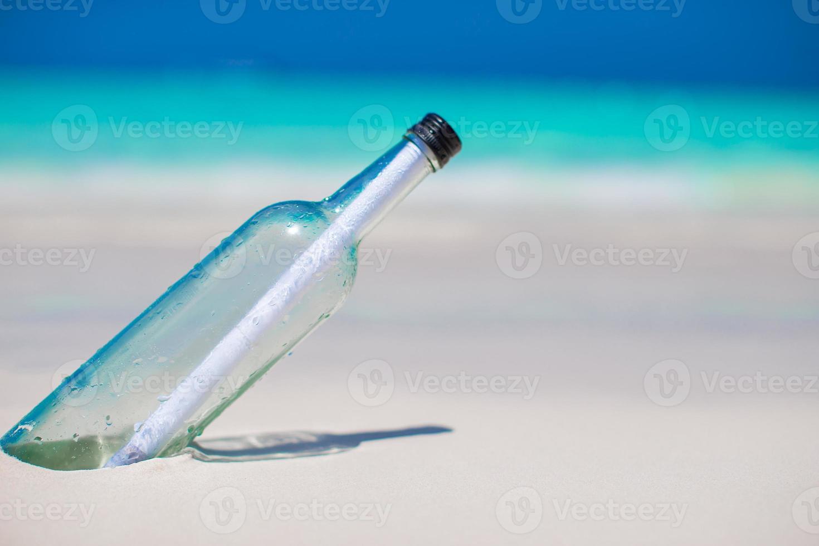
[INFO] physically larger of the bottle neck, the black bottle cap: bottle neck
[INFO] true width of the bottle neck (centimeters): 3.1
[INFO] the bottle neck distance from lens (centimeters): 76.8
[INFO] est. distance the bottle neck at (x=379, y=188) to the black bottle cap at (x=437, y=137) (centimeters): 5.0
[INFO] distance from camera to the black bottle cap (centimeters): 77.2
